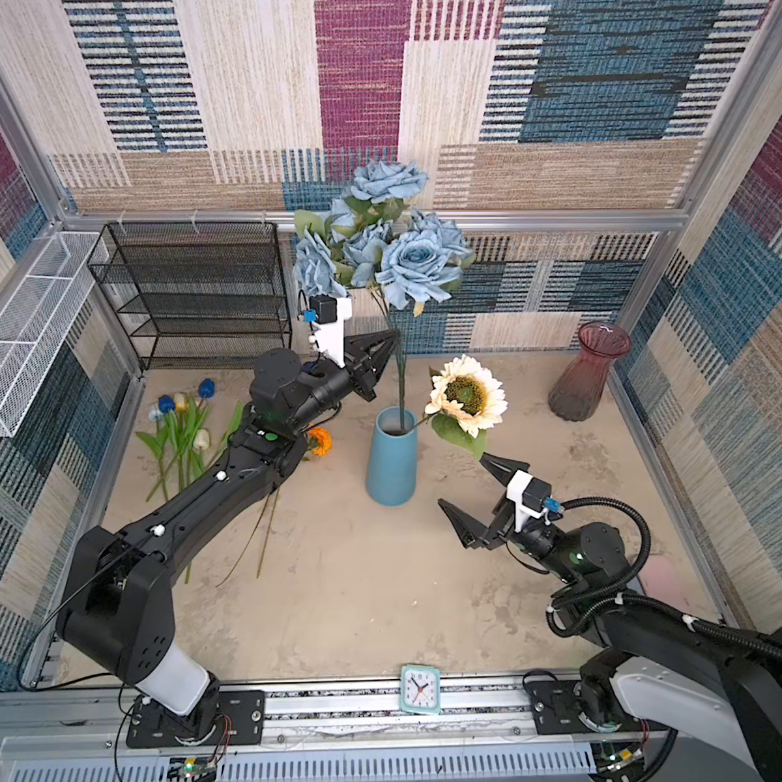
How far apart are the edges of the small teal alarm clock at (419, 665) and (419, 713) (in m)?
0.064
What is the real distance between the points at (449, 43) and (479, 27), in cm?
4.8
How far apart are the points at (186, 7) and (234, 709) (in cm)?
103.7
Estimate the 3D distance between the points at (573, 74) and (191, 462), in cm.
98.2
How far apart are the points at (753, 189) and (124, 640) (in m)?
1.117
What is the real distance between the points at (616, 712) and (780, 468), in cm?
46.7
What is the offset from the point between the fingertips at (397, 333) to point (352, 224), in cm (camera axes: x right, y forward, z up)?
-6.5, -8.3, 12.6
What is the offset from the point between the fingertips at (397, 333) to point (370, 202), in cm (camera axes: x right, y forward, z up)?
-4.2, -10.4, 14.5
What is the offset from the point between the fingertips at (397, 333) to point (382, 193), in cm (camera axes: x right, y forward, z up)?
-2.8, -12.3, 14.8
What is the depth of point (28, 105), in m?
0.811
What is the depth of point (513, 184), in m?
0.948
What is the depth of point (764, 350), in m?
0.809
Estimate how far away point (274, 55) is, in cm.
76.2
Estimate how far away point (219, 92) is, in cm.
80.1
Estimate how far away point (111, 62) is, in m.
0.766
